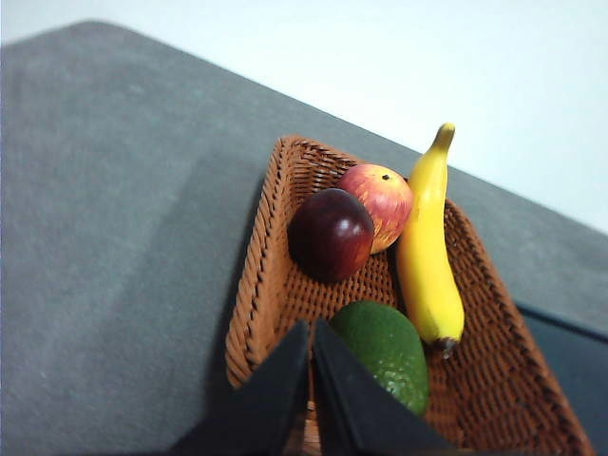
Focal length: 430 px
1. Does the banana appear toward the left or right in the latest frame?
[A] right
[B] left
[A]
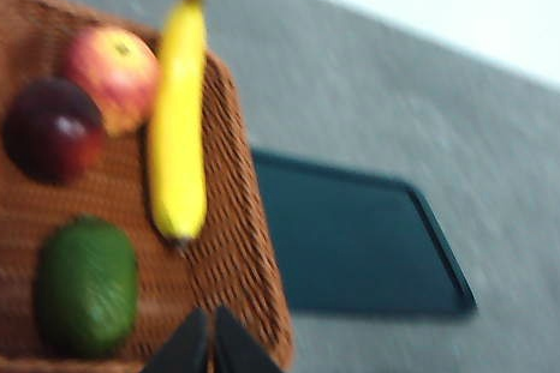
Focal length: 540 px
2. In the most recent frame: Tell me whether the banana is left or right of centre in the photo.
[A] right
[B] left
[B]
